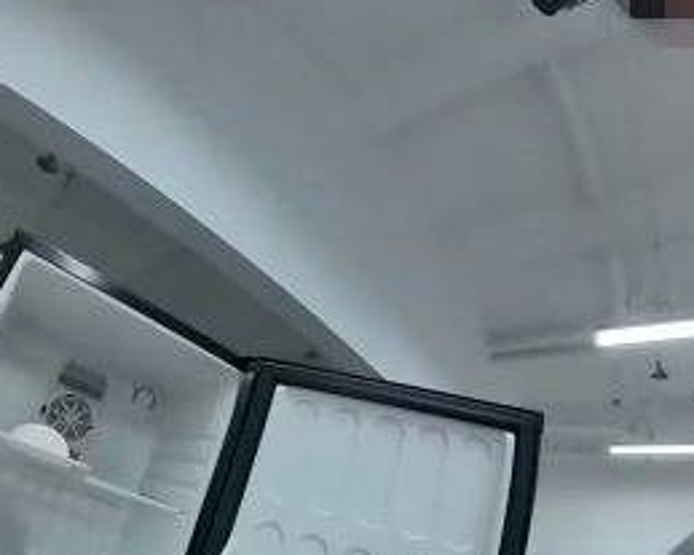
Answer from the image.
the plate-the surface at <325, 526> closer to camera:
the plate
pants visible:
0
